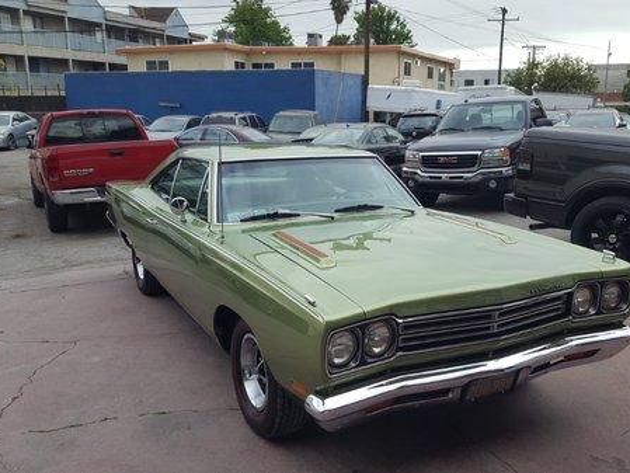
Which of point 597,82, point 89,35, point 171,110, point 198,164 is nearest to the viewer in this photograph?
point 198,164

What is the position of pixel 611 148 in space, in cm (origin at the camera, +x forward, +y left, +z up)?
(673, -304, 91)

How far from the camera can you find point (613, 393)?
4.18m

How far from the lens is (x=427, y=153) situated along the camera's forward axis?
36.3 ft

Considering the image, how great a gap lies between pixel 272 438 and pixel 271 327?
2.47 feet

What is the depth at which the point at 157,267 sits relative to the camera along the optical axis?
538 cm

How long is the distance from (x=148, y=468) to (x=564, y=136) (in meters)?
5.61

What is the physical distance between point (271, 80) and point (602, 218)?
77.0ft

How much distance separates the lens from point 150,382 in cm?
452

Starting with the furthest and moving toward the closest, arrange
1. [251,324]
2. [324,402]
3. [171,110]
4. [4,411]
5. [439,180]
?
[171,110] > [439,180] > [4,411] > [251,324] > [324,402]

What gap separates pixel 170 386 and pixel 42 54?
49161mm

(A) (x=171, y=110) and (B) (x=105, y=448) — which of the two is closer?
(B) (x=105, y=448)

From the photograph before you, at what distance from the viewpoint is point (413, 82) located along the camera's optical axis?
122 feet

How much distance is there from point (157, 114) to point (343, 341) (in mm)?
30475

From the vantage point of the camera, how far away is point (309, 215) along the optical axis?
4420 millimetres

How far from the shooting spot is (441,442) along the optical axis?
3.56m

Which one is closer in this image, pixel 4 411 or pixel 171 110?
pixel 4 411

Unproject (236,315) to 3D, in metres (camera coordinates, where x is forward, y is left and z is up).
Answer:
(3.87, 0.45, -0.45)

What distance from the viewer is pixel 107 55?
53.8 metres

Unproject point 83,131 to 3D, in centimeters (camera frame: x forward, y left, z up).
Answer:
(1114, 380, 173)

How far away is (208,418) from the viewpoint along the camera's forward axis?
13.0ft

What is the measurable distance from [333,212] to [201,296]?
1037 millimetres

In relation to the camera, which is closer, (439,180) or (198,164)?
(198,164)
